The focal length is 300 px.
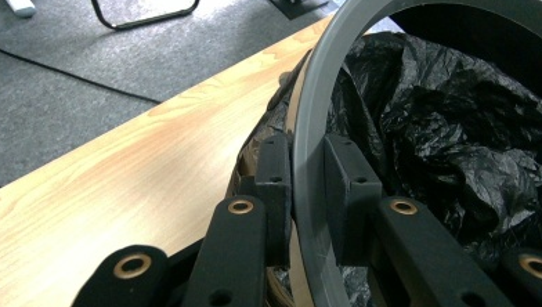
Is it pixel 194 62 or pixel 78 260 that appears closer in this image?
pixel 78 260

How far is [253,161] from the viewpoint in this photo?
0.151m

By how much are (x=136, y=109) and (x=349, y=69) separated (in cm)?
104.6

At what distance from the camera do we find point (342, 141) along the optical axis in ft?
0.316

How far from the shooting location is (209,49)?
4.228ft

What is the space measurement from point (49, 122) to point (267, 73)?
34.37 inches

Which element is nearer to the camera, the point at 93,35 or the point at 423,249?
the point at 423,249

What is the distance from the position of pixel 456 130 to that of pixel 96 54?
1292 millimetres

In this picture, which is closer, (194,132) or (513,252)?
(513,252)

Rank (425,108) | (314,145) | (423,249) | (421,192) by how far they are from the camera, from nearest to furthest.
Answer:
(423,249) < (314,145) < (421,192) < (425,108)

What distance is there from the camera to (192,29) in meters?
1.317

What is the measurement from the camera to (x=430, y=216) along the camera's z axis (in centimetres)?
6.8

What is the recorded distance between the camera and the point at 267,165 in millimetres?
87

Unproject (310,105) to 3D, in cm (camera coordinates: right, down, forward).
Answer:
(1.4, -1.7, 10.4)

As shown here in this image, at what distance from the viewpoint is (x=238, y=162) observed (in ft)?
0.577

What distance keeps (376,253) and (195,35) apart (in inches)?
54.81

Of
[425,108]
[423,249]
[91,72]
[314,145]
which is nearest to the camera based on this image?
[423,249]

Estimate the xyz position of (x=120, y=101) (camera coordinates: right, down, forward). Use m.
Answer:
(-0.543, -0.188, 1.096)

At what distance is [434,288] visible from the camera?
0.161 feet

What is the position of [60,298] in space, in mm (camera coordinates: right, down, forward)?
(-229, 157, 331)

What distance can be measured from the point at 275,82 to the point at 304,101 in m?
0.437

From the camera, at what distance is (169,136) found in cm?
44.1

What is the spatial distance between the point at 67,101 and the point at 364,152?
1.157 m
